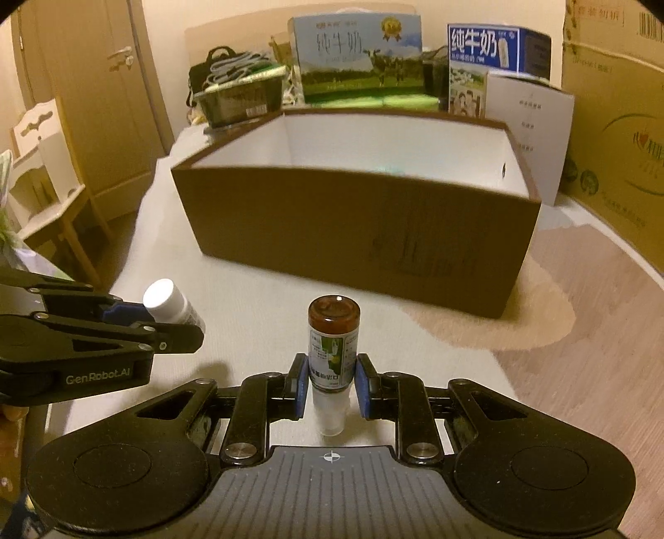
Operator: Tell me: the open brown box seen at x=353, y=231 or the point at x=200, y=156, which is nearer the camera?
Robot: open brown box seen at x=353, y=231
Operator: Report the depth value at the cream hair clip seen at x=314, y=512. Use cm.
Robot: not in view
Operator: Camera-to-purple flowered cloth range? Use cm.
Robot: not in this picture
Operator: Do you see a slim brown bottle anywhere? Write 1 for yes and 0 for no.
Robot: 1
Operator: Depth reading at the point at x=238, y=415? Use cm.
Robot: 7.1
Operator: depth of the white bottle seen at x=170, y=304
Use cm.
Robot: 16.7
